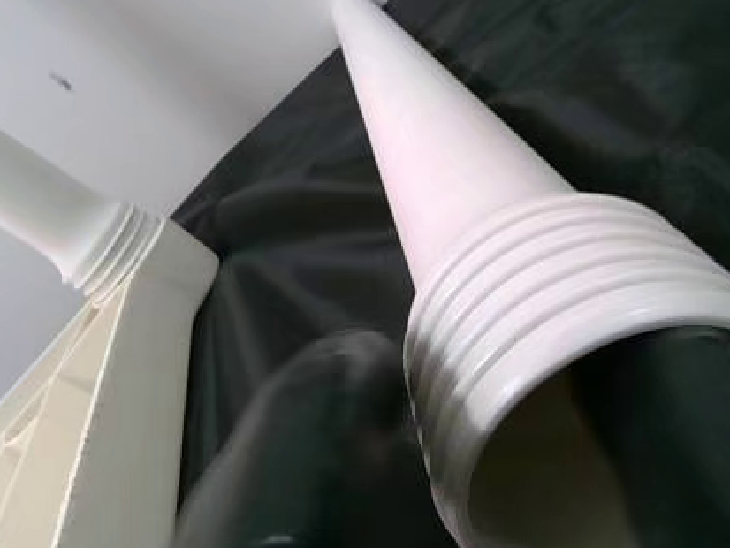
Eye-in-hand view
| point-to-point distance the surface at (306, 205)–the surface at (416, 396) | 23.3 centimetres |
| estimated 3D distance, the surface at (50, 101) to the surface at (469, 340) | 42.9 centimetres |
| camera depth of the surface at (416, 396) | 9.0 centimetres |
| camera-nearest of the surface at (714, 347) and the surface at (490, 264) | the surface at (714, 347) |
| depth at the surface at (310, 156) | 35.2 centimetres |
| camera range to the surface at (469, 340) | 8.3 centimetres |
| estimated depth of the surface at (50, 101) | 44.6 centimetres |
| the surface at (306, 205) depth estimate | 31.7 centimetres |
